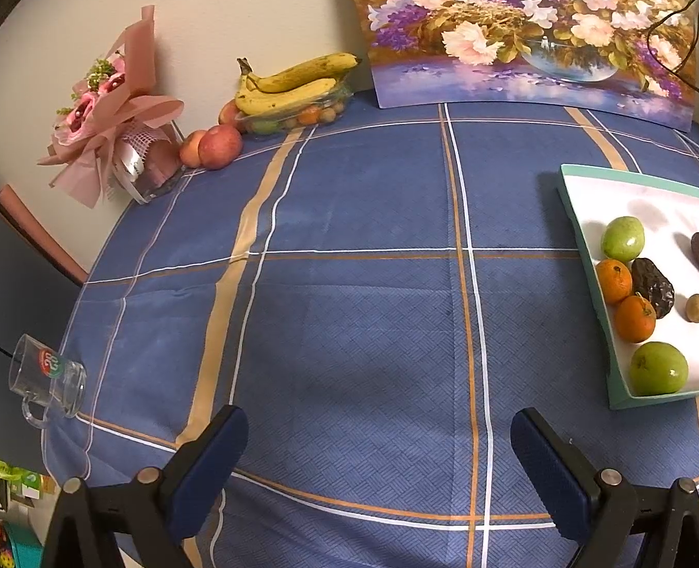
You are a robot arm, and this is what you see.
Q: Give the range difference of the point at (x=590, y=165) relative to the point at (x=618, y=228). Give it in centimetres. A rough figure will do. Leave out the unit.
A: 8
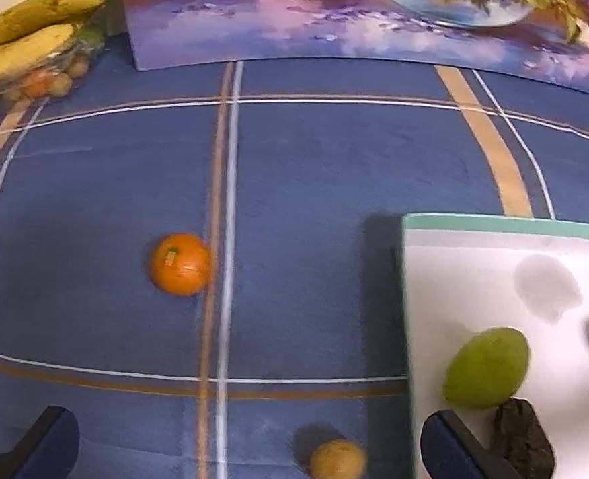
Q: Give the range difference of the point at (x=372, y=91) relative to the point at (x=396, y=193). Give it in centimetres. A rough figure will do. Leave out the unit.
A: 6
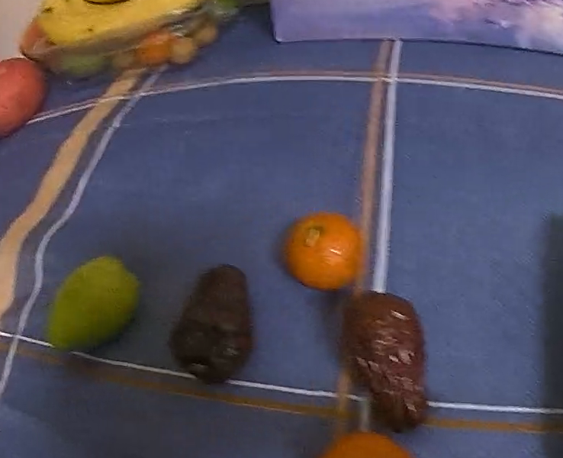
Q: Give the range difference of the point at (x=412, y=216) relative to the point at (x=313, y=381). Give it in centimetres. A rough figure will do. Leave out the unit.
A: 4
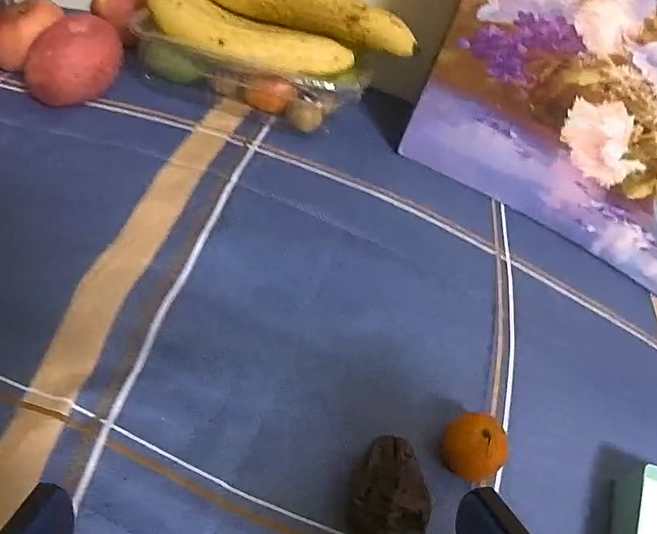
Q: Give the range difference of the point at (x=152, y=205) relative to the point at (x=211, y=517). Give it in centimetres. A rough figure will do. Leave out the unit.
A: 9
